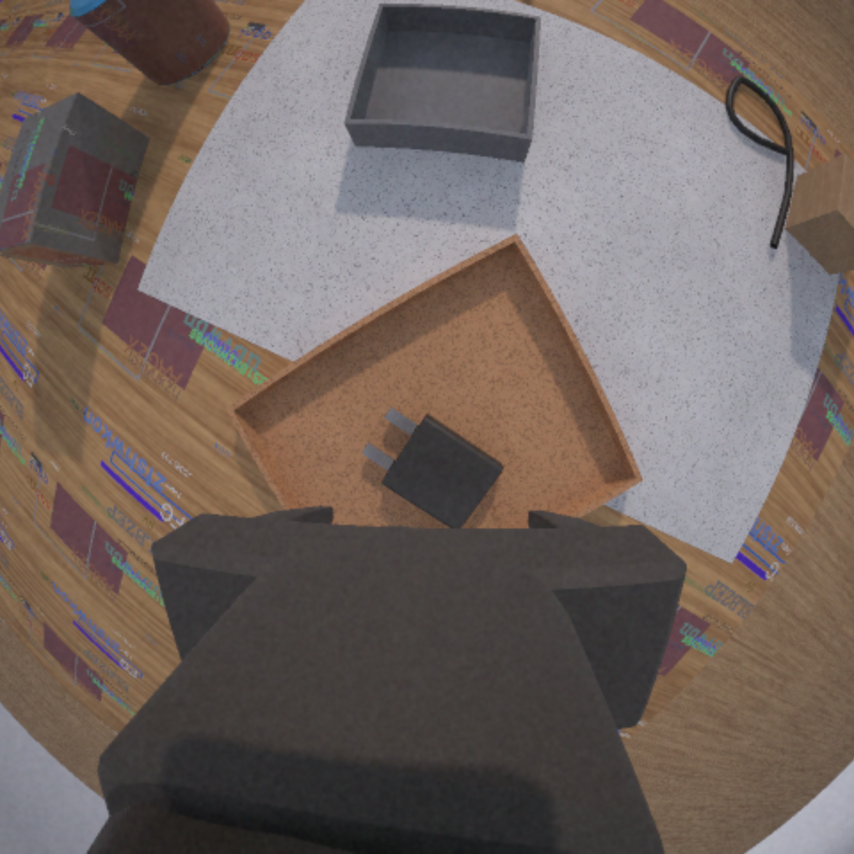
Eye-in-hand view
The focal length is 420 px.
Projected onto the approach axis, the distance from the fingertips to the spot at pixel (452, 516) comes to 3.9 centimetres.
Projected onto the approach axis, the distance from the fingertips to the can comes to 1.6 centimetres.
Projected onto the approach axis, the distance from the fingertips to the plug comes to 3.9 centimetres.
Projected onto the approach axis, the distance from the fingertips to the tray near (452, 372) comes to 5.3 centimetres.
